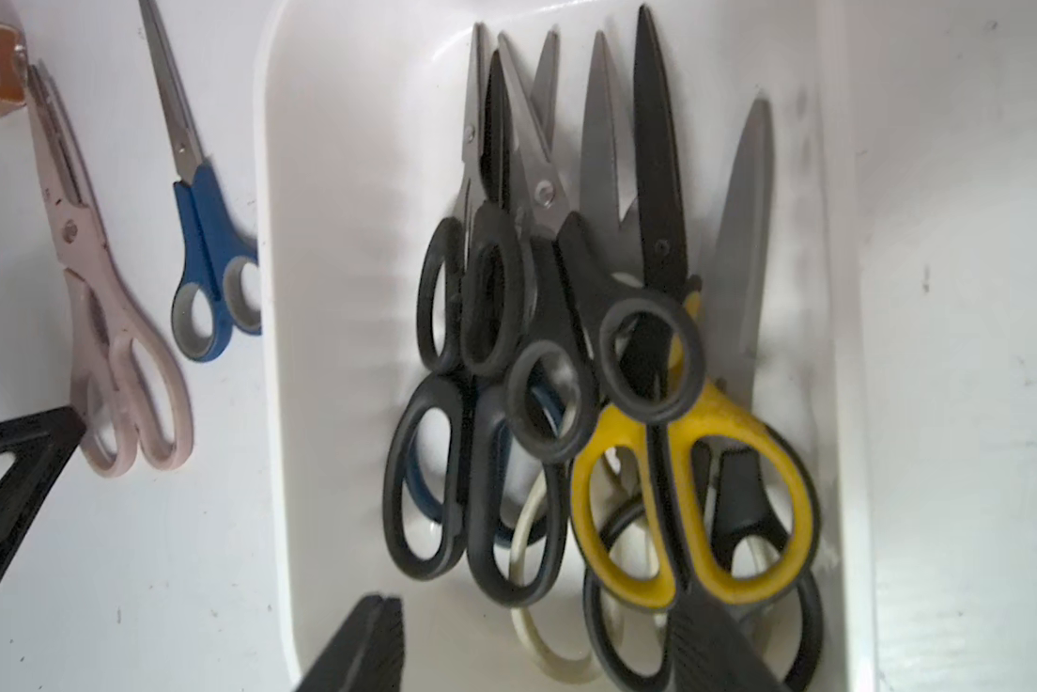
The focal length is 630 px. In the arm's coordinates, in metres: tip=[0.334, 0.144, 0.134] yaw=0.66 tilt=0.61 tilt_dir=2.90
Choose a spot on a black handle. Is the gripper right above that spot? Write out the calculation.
Black handle: pixel (444, 398)
Going straight down, the gripper lands at: (658, 458)
Error right in the picture ≈ -0.078 m
Error up in the picture ≈ 0.007 m
Picture right, in the arm's axes = (cos(yaw), sin(yaw)) = (cos(0.66), sin(0.66)) = (0.790, 0.613)
Picture up, in the arm's axes = (-sin(yaw), cos(yaw)) = (-0.613, 0.790)
Move = error right · picture right + error up · picture up = -0.078 · (0.790, 0.613) + 0.007 · (-0.613, 0.790) = (-0.066, -0.042) m
Goal = tip + move = (0.334, 0.144) + (-0.066, -0.042) = (0.268, 0.102) m
Distance to move = √((-0.066)² + (-0.042)²) = 0.078 m
Lined up (within 0.02 m)? 0.078 ≥ 0.02, so no
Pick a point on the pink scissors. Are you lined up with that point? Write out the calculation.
Pink scissors: pixel (112, 327)
Going straight down, the gripper lands at: (658, 458)
Error right in the picture ≈ -0.276 m
Error up in the picture ≈ 0.021 m
Picture right, in the arm's axes = (cos(yaw), sin(yaw)) = (cos(0.66), sin(0.66)) = (0.790, 0.613)
Picture up, in the arm's axes = (-sin(yaw), cos(yaw)) = (-0.613, 0.790)
Move = error right · picture right + error up · picture up = -0.276 · (0.790, 0.613) + 0.021 · (-0.613, 0.790) = (-0.231, -0.153) m
Goal = tip + move = (0.334, 0.144) + (-0.231, -0.153) = (0.103, -0.009) m
Distance to move = √((-0.231)² + (-0.153)²) = 0.277 m
Lined up (within 0.02 m)? 0.277 ≥ 0.02, so no
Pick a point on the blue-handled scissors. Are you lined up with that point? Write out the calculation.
Blue-handled scissors: pixel (219, 253)
Going straight down, the gripper lands at: (658, 458)
Error right in the picture ≈ -0.203 m
Error up in the picture ≈ 0.055 m
Picture right, in the arm's axes = (cos(yaw), sin(yaw)) = (cos(0.66), sin(0.66)) = (0.790, 0.613)
Picture up, in the arm's axes = (-sin(yaw), cos(yaw)) = (-0.613, 0.790)
Move = error right · picture right + error up · picture up = -0.203 · (0.790, 0.613) + 0.055 · (-0.613, 0.790) = (-0.194, -0.081) m
Goal = tip + move = (0.334, 0.144) + (-0.194, -0.081) = (0.140, 0.063) m
Distance to move = √((-0.194)² + (-0.081)²) = 0.210 m
Lined up (within 0.02 m)? 0.210 ≥ 0.02, so no
